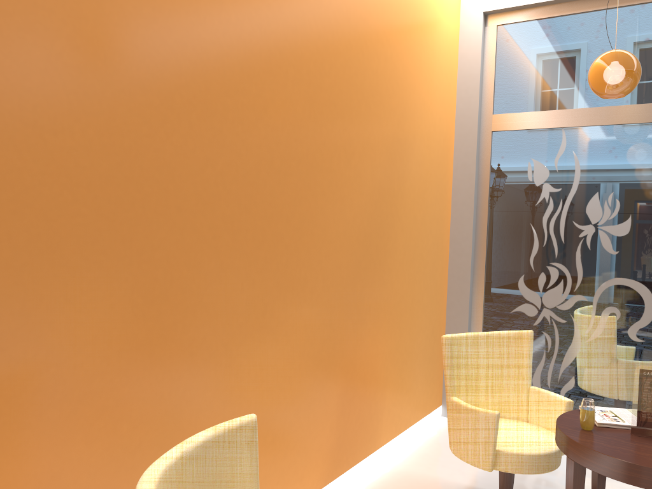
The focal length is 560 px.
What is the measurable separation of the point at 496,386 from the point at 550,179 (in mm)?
1904

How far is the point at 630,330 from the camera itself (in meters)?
4.29

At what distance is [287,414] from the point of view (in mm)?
2925

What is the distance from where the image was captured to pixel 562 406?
10.7 feet

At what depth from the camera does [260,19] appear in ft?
8.48

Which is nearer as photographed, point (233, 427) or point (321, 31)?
point (233, 427)

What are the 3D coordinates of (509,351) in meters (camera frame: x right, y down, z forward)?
(1.16, 0.68, 3.58)

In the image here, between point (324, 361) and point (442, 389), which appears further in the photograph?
point (442, 389)

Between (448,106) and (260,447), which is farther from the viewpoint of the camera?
(448,106)

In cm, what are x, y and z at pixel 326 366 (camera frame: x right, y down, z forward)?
(1, 70, 324)

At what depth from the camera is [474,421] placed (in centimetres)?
303

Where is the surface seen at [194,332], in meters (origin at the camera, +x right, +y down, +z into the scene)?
(-0.54, 0.36, 2.32)

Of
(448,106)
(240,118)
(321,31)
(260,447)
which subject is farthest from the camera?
(448,106)

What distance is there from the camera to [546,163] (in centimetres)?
460

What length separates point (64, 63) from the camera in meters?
1.77

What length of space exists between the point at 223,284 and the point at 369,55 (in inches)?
72.9

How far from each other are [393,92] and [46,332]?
2769 millimetres

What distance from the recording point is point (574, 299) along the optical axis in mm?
4496

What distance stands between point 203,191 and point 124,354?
72 centimetres

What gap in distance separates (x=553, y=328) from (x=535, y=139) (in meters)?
1.55

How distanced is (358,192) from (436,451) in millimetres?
2067

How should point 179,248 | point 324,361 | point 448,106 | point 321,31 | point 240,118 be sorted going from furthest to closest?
point 448,106 → point 324,361 → point 321,31 → point 240,118 → point 179,248

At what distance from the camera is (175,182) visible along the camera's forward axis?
2190 mm
